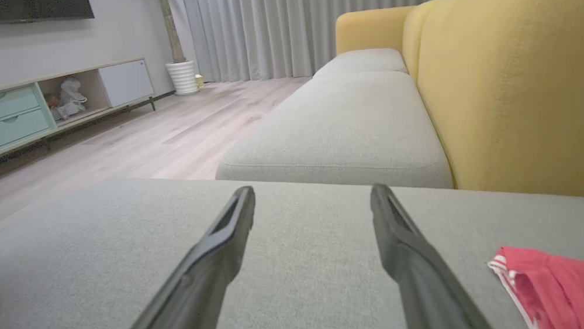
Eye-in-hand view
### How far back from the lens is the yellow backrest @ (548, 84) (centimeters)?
40.2 cm

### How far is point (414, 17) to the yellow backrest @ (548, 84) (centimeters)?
156.6 cm

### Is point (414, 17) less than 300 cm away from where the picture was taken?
yes

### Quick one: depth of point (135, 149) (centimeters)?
194.0 cm

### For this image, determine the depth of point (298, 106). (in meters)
0.972 m

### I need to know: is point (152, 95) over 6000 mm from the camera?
no

